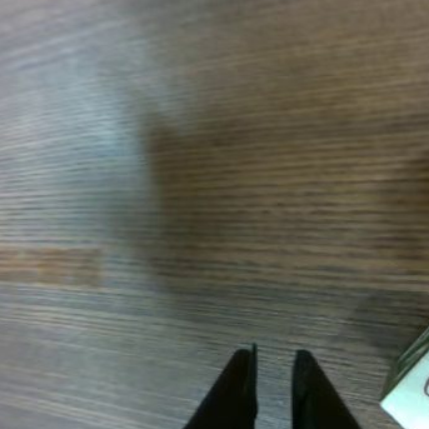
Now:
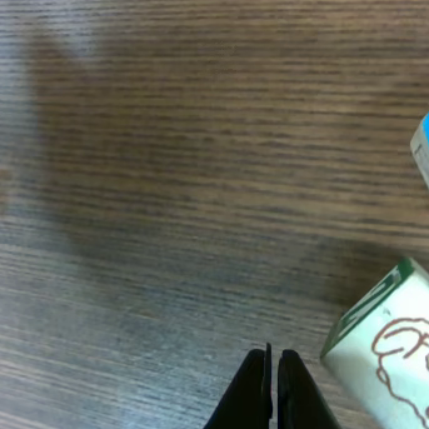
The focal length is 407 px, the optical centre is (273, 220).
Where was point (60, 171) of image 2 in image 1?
[142, 247]
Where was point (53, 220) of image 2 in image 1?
[138, 289]
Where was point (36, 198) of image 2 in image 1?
[123, 270]
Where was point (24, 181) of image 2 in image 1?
[112, 257]
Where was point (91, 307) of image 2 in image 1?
[175, 362]
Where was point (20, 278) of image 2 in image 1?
[113, 340]
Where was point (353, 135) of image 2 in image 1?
[390, 199]
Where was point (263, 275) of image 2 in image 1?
[322, 327]
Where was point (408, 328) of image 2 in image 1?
out of view
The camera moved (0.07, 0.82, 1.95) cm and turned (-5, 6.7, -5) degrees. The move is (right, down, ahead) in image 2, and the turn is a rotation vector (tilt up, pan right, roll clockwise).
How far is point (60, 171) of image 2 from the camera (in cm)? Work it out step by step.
Same point in image 1: (142, 247)
Lens distortion: small
With the camera's turn undone = (142, 247) rotated by (5, -6.7, 5) degrees = (87, 198)
Shift in x = 87 - 60 = 27 px
Pixels from centre = 87 - 273 = -186 px
Depth = (focal length * move right - pixels from centre * move ahead) / shift = (407 * 0.07 - (-186) * 1.95) / 27 = (28.49 - (-362.7)) / 27 = 391.19 / 27 = 14.5 cm
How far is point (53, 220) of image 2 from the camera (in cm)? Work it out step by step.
Same point in image 1: (138, 289)
Lens distortion: small
With the camera's turn undone = (138, 289) rotated by (5, -6.7, 5) degrees = (80, 241)
Shift in x = 80 - 53 = 27 px
Pixels from centre = 80 - 273 = -193 px
Depth = (focal length * move right - pixels from centre * move ahead) / shift = (407 * 0.07 - (-193) * 1.95) / 27 = (28.49 - (-376.35)) / 27 = 404.84 / 27 = 15.0 cm
